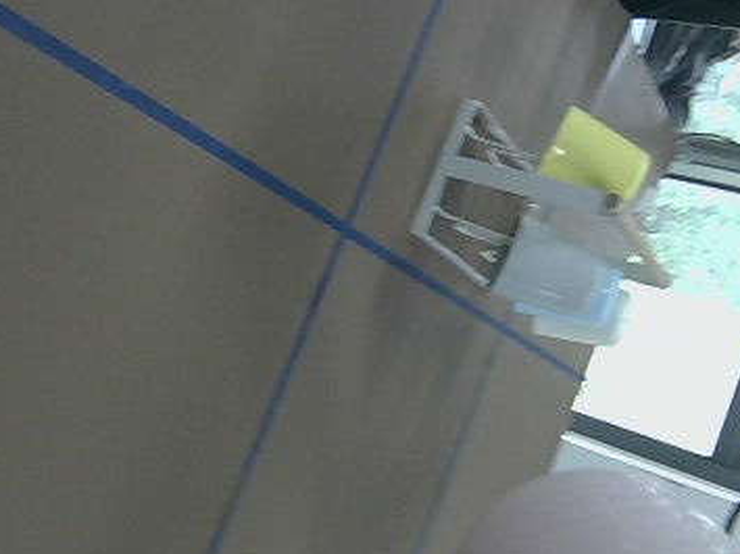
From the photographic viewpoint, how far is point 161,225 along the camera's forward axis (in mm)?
594

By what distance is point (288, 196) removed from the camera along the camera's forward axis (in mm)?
695

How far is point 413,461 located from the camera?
3.311 feet

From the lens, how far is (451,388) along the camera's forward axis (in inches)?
40.94

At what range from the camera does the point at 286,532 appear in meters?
0.827

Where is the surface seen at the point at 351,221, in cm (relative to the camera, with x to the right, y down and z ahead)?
(-1.5, -4.4, 77.4)

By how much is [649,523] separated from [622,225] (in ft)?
2.209

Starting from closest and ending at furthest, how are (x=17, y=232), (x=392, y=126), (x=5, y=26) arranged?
(x=5, y=26) → (x=17, y=232) → (x=392, y=126)

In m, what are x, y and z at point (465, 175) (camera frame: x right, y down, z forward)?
(0.085, -0.089, 0.854)

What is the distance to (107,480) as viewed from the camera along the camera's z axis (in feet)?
2.019

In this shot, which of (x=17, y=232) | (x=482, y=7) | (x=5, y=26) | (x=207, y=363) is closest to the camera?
(x=5, y=26)

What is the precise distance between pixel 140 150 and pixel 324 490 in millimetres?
411

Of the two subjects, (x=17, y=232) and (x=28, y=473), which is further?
(x=28, y=473)

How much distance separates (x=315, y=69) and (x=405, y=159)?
162mm

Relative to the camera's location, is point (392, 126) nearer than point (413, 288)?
Yes

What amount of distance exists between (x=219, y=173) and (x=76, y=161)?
0.387 ft

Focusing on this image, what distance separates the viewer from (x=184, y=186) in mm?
600

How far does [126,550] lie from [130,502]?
0.036 metres

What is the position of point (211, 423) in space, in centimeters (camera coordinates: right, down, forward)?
(-11.3, 10.5, 69.3)

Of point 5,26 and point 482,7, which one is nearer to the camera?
point 5,26

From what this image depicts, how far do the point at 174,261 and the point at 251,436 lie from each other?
186 mm

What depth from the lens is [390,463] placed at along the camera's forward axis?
965mm

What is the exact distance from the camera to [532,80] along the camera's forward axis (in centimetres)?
99.4
